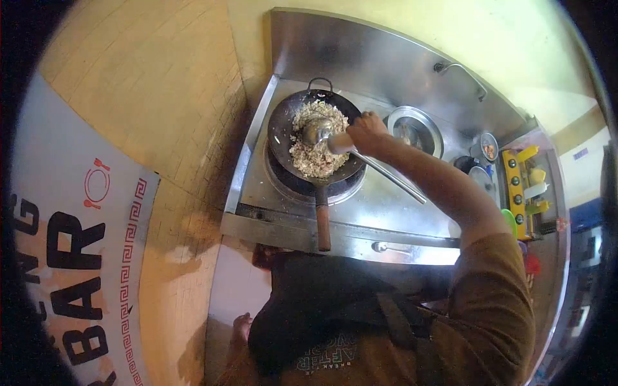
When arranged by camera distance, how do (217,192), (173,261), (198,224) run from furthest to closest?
(217,192), (198,224), (173,261)

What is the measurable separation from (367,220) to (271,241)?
350 millimetres

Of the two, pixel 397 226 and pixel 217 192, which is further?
pixel 217 192

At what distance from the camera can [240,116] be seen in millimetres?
1090

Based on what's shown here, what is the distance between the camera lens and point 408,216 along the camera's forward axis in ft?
2.398

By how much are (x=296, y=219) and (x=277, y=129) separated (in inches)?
12.57

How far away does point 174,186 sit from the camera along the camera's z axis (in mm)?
611

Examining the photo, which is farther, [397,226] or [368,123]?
[397,226]

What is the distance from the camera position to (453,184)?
0.269m

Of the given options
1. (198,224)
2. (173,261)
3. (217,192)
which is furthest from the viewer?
(217,192)

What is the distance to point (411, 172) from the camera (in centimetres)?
34.0

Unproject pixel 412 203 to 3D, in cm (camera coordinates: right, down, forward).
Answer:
(40.3, 5.3, 74.6)

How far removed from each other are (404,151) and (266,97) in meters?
0.657

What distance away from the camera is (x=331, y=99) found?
27.26 inches

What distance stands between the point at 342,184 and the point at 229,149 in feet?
2.518

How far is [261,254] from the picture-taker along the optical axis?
0.973 meters

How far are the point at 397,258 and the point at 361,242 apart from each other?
151 mm

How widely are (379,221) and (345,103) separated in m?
0.463

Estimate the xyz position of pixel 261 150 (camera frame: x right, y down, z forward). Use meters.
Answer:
(-0.200, -0.154, 0.725)

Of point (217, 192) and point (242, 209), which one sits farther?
point (217, 192)

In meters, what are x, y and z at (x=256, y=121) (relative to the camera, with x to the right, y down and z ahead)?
(-0.228, -0.273, 0.730)

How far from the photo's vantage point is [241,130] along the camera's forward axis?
1146 mm

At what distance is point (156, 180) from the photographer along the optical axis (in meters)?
0.501
